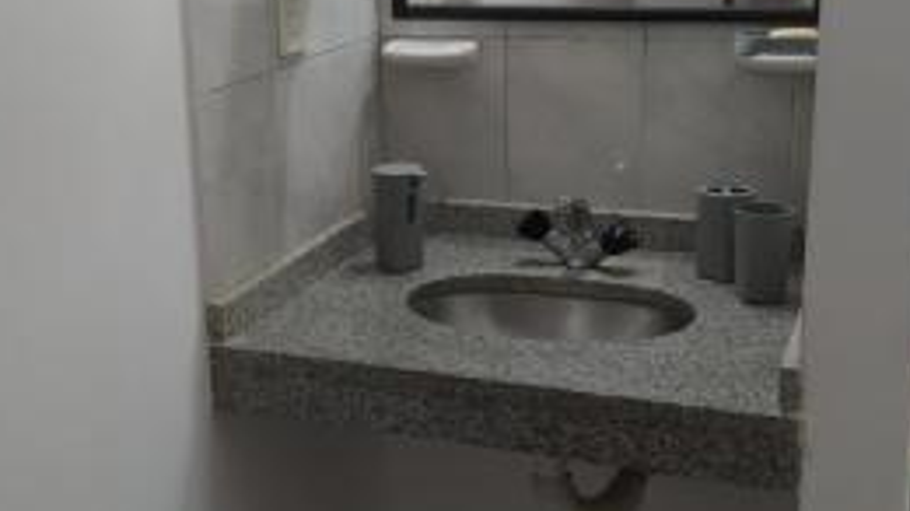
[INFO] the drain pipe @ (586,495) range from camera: 170 cm.
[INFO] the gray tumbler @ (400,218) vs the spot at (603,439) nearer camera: The spot at (603,439).
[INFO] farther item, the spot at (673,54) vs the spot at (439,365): The spot at (673,54).
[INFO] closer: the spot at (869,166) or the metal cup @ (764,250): The spot at (869,166).
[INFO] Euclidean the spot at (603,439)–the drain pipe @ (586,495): 26 cm.
